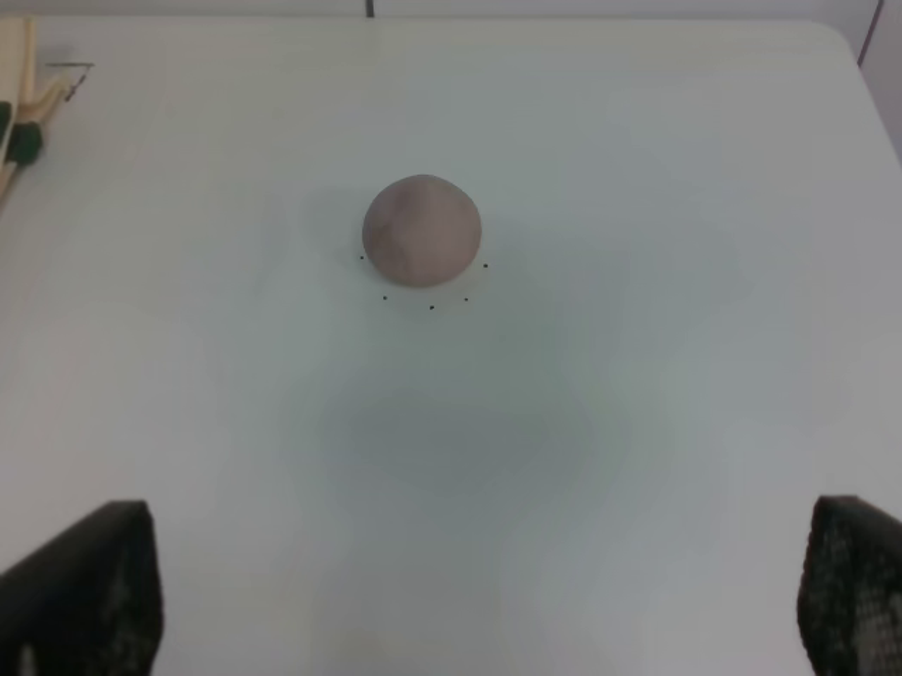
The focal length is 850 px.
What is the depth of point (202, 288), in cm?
51.2
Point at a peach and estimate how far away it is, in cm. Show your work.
Location: (423, 226)
Endpoints: (362, 230), (481, 230)
Size in the image = 481 − 362 = 119 px
Real size ≈ 6.9 cm
Distance from the camera = focal length × real size / size in the image = 850 × 6.9 / 119 = 49.3 cm
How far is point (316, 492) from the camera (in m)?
0.417
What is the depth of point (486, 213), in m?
0.548
